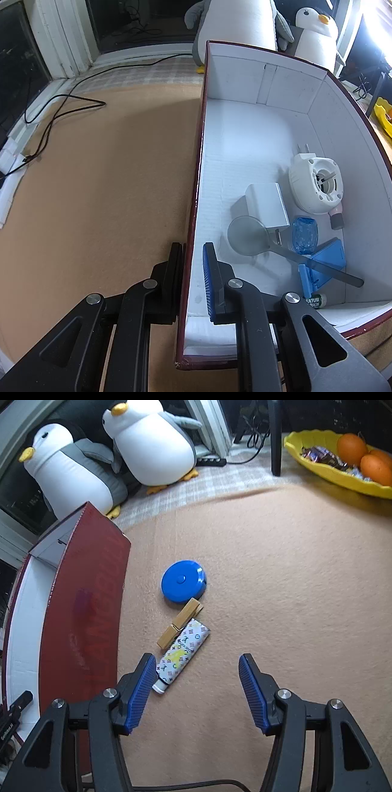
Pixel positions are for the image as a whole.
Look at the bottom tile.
Does the blue round tape measure at (183, 582) fit in 3 cm of space side to side? Answer: no
Could you estimate how far the tan mat at (301, 596) is from the camera? (in centimetres) Round it. Answer: 16
